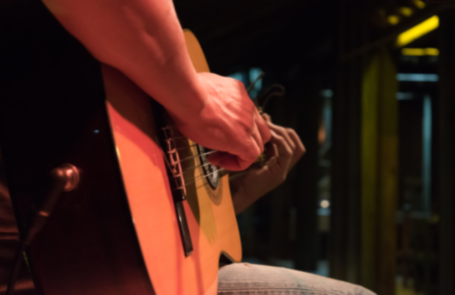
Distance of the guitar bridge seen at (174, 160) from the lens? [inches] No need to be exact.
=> 19 inches.
